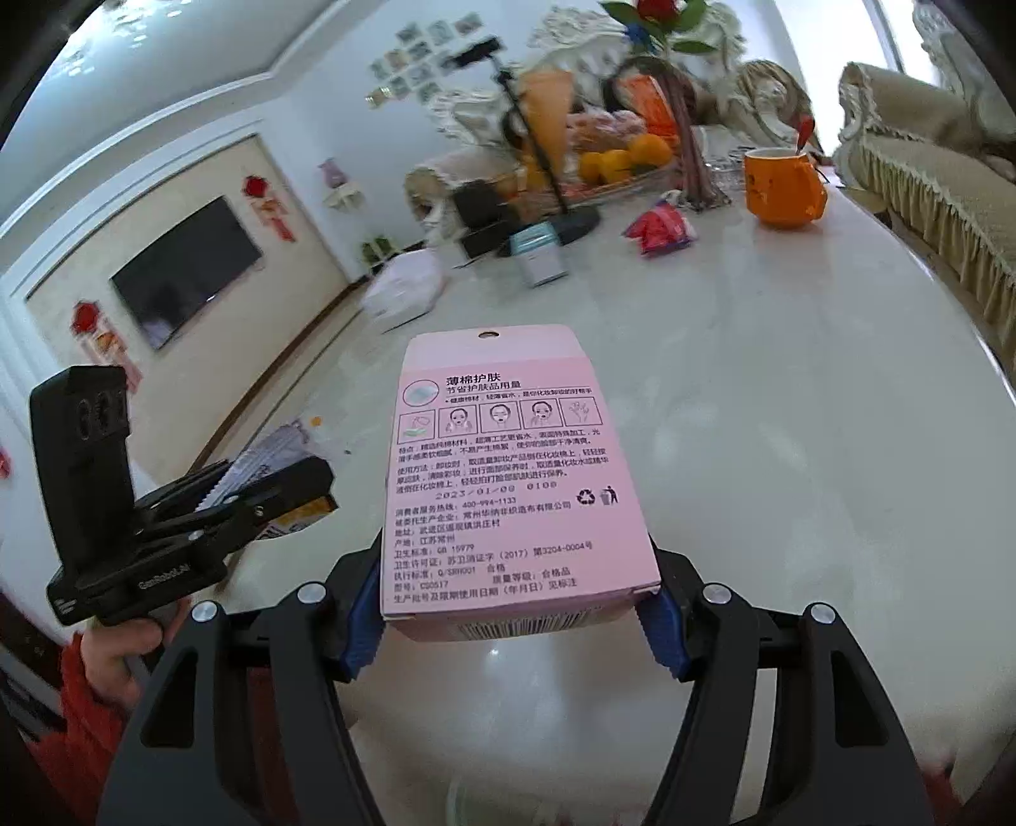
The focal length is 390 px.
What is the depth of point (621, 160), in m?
0.53
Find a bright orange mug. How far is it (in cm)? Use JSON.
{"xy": [784, 188], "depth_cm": 27.6}
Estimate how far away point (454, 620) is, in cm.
7.4
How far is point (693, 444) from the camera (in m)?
0.19
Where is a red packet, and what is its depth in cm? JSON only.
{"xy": [660, 229], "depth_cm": 35.7}
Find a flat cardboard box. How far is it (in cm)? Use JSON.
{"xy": [508, 483], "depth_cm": 9.1}
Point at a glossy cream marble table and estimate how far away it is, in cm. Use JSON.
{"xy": [794, 406], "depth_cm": 17.4}
